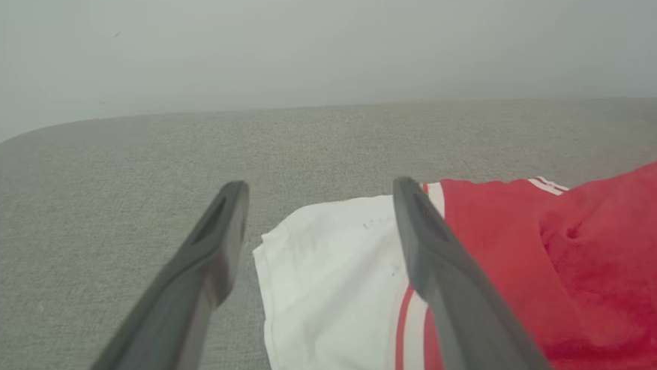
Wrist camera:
real distance the surface at <185, 75> to the bare pale wall at <340, 4>	26.1 centimetres
the bare pale wall at <340, 4> depth	51.3 centimetres
closest to lens, the surface at <283, 237> or the surface at <232, 345>	the surface at <232, 345>
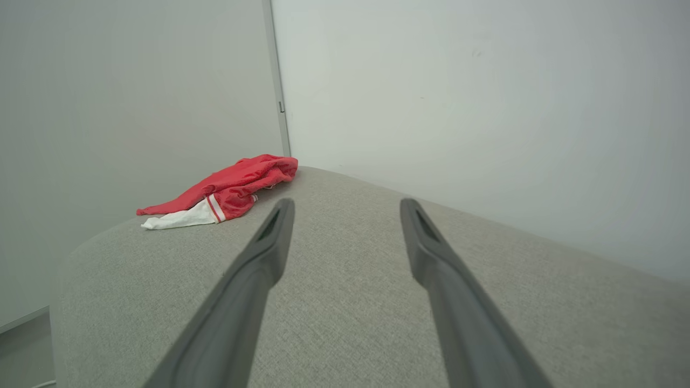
real distance the surface at <458, 134> to the garment at <227, 191>	48.1 centimetres
the surface at <360, 270> depth	30.1 centimetres
closest to lens, the garment at <227, 191> or the surface at <458, 134>	the garment at <227, 191>
